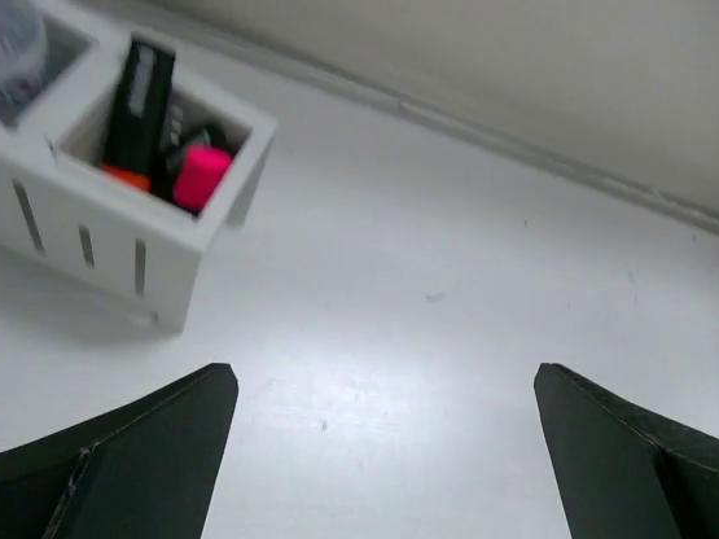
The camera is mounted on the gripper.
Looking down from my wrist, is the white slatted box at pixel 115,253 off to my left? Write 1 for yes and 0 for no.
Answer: 1
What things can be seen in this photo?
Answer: A white slotted organizer holding a black item, a bright pink item and other small things sits on a white surface by a wall, with two dark gripper fingers in front.
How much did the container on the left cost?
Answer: The photo can't show that.
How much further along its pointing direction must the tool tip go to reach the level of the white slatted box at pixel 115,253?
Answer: 0.134 meters
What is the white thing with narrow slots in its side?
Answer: A small storage bin or organizer.
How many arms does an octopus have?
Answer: Eight.
